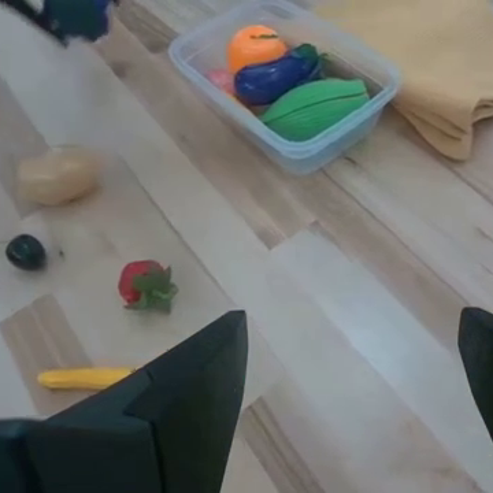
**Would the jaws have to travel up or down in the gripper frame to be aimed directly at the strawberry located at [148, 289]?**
You'd move down.

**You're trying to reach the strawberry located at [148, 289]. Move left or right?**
The answer is left.

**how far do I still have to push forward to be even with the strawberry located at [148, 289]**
16.3 cm.

